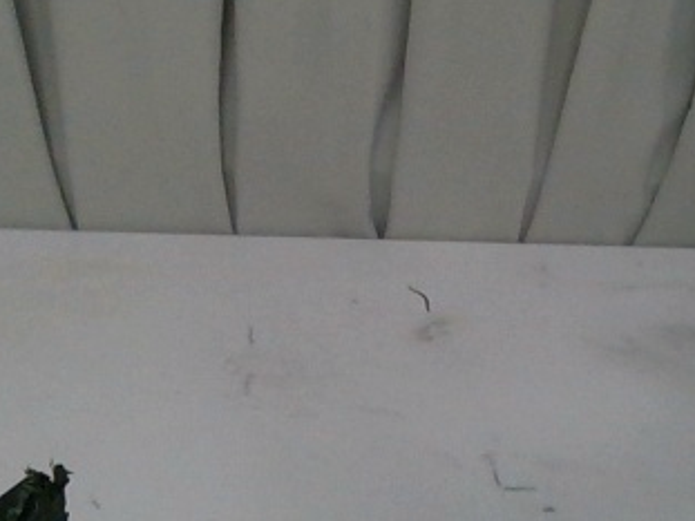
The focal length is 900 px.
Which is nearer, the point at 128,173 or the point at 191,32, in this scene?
the point at 191,32

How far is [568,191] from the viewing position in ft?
2.22

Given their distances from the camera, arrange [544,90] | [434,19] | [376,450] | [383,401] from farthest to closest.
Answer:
[544,90]
[434,19]
[383,401]
[376,450]

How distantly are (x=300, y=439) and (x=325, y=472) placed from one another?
0.100 ft

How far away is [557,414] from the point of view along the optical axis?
0.53m

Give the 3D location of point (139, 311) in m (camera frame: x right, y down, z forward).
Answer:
(-0.140, 0.035, 0.601)

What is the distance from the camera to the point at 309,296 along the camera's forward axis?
2.058 feet

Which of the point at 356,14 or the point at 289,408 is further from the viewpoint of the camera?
the point at 356,14

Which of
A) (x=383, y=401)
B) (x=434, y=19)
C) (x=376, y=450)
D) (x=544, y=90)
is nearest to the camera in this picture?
(x=376, y=450)

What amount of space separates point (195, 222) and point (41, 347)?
17.2 cm

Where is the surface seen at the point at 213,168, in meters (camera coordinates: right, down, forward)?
(-0.099, -0.067, 0.659)

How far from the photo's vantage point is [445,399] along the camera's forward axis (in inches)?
21.01

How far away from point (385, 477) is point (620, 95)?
12.81 inches

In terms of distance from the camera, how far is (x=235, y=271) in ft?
2.15

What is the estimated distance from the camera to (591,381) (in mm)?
556

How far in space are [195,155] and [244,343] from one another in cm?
15.6

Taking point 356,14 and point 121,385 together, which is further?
point 356,14

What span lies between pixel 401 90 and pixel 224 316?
0.20 metres

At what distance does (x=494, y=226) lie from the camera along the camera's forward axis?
0.70 meters

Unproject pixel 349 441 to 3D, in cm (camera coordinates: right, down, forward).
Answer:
(0.1, 10.2, 49.7)

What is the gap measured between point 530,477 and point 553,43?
0.974 ft

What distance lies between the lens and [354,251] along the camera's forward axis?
2.251 ft

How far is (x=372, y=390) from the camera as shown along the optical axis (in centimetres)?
53.9
